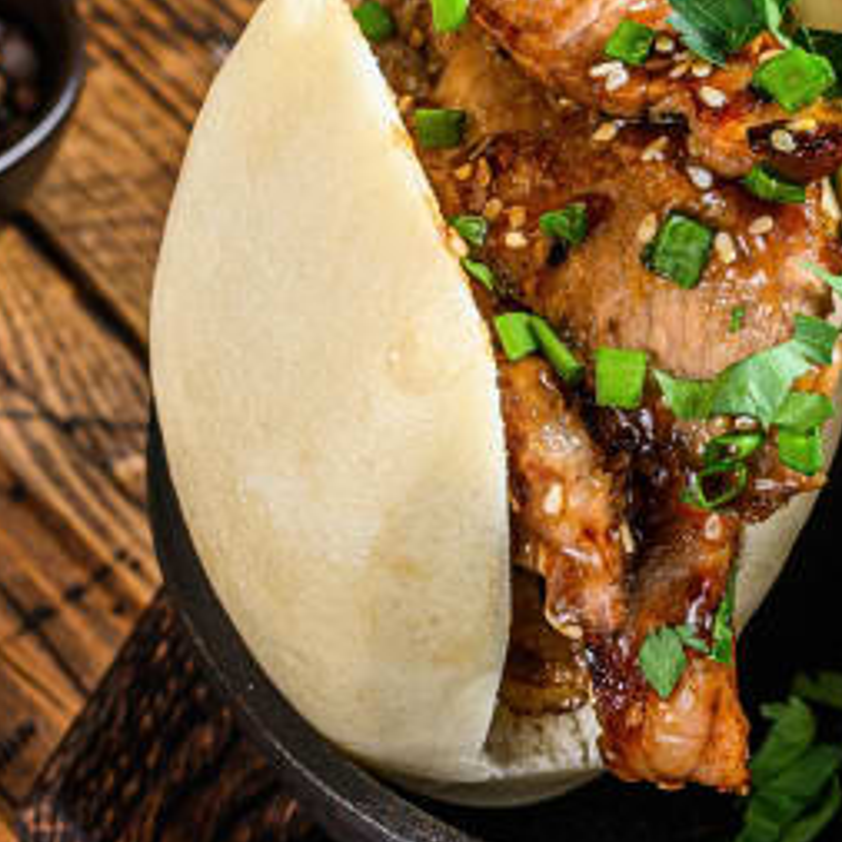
[request] The steamed bao bun seen at [357, 417] is less than 0.6 meters from camera, true? Write 1 for yes and 0 for no.
[reply] 1
[request] I want to know how far pixel [727, 54] is from the camera. Report lengths in meters. Leave out the unit.
[reply] 0.412
[request] Is pixel [261, 221] less than 1 meter from the camera? Write 1 for yes and 0 for no.
[reply] 1
[request] What's the range from the camera to pixel [507, 54] (meters)? Leave out the unit.
[reply] 0.424
